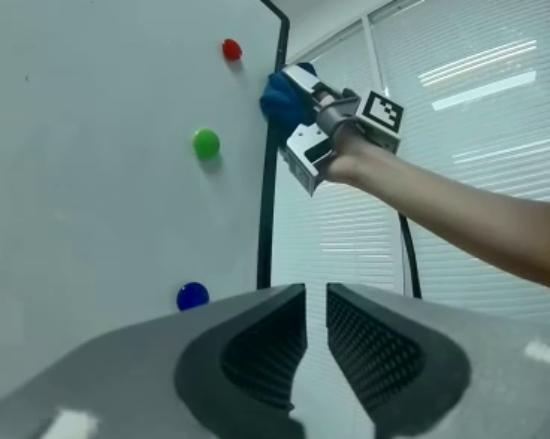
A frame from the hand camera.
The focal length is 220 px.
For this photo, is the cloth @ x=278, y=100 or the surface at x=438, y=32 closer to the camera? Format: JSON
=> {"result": "cloth @ x=278, y=100"}
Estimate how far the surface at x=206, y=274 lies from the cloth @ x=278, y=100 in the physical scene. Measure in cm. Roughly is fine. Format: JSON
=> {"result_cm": 23}
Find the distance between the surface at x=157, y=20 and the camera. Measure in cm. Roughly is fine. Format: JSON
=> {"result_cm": 19}
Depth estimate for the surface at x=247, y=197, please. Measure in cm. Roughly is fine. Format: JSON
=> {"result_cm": 28}
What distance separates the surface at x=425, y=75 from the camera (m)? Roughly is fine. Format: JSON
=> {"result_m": 0.58}
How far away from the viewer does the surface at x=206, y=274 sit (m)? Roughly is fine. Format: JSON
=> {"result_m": 0.24}
